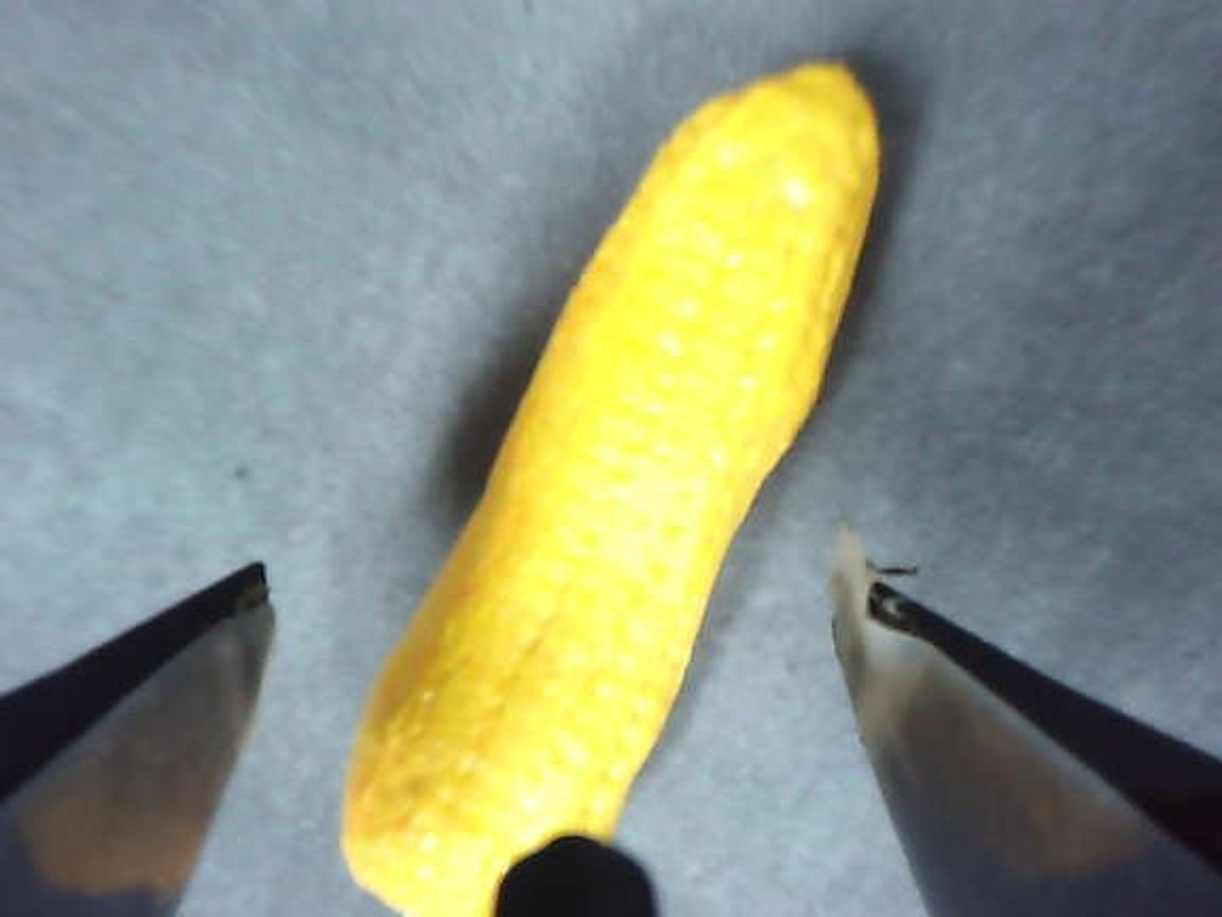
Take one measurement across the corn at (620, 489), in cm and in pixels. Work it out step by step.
True span ≈ 3.4 cm
Opposite edges: (508, 435), (728, 541)
Span in the image = √((728 - 508)² + (541 - 435)²) = 244 px
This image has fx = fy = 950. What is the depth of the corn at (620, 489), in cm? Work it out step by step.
Distance from the camera = focal length × true span / span in the image = 950 × 3.4 / 244 = 13.2 cm
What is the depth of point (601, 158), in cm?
15.1
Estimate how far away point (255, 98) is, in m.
0.155
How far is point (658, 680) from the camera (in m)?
0.127
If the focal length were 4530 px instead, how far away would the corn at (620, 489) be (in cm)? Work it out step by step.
Distance from the camera = focal length × true span / span in the image = 4530 × 3.4 / 244 = 63.1 cm
